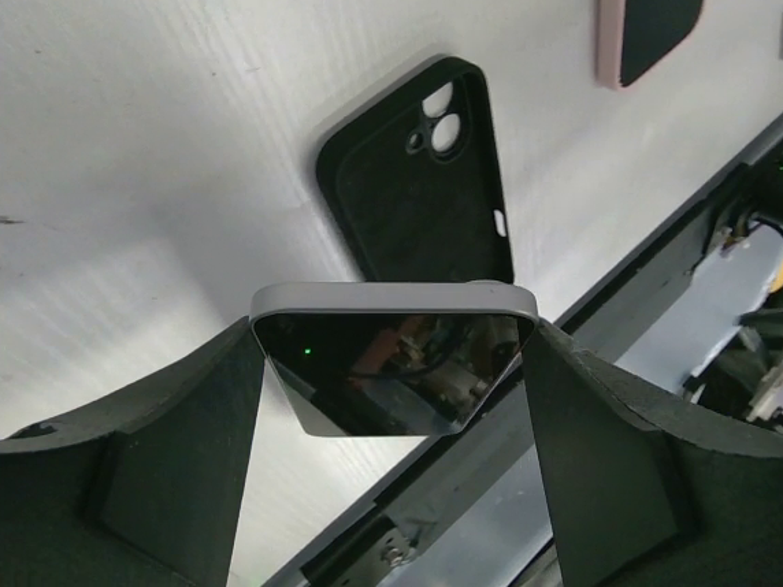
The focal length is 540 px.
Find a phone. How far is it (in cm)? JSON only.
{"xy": [392, 361], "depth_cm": 14.1}
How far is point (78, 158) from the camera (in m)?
0.136
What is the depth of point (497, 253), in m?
0.289
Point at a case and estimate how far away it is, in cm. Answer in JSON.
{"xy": [419, 170], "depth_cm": 21.7}
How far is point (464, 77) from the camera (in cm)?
20.5
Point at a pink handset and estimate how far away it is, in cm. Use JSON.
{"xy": [657, 0], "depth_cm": 25.1}
